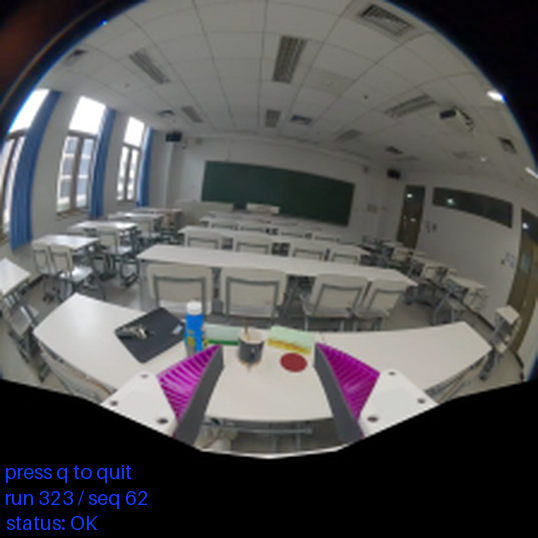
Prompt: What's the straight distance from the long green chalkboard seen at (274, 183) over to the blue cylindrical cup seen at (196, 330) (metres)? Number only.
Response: 6.28

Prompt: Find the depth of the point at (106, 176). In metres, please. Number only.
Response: 3.15

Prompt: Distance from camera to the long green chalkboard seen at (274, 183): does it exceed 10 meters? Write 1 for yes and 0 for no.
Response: 0

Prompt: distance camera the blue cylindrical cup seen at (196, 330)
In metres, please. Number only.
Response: 0.51

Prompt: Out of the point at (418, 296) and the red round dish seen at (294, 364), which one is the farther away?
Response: point at (418, 296)

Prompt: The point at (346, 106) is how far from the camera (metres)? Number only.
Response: 2.48

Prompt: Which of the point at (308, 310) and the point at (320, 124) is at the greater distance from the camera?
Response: point at (320, 124)

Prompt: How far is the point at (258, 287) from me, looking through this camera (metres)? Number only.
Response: 1.38

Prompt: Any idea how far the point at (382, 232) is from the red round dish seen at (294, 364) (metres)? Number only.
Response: 7.55

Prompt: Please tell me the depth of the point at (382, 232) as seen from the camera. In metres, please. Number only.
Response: 6.78

